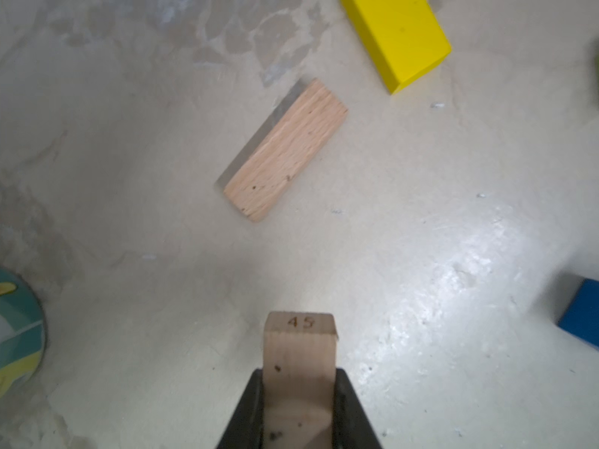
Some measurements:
**Question:** what depth is the tan bar @ [300, 350] at
(1) 18.5 centimetres
(2) 8.4 centimetres
**Answer:** 2

**Question:** From where this photo was taken, how far away is the spot at [450, 315]?
(1) 31.4 centimetres
(2) 14.7 centimetres
(3) 21.5 centimetres
(4) 46.0 centimetres
**Answer:** 2

**Question:** Estimate the distance that separates the spot at [450, 315] and the tan bar @ [300, 350].
(1) 4.4 centimetres
(2) 6.9 centimetres
(3) 10.8 centimetres
**Answer:** 3

